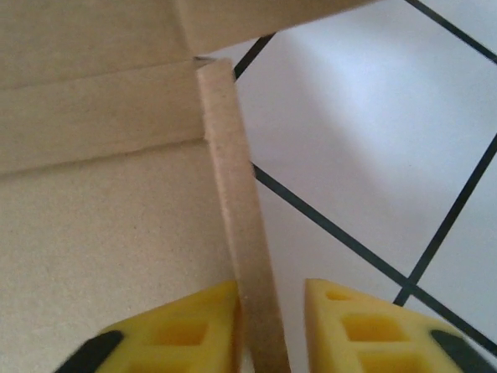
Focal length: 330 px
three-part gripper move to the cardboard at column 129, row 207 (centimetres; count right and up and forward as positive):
[-5.0, 1.2, 2.9]
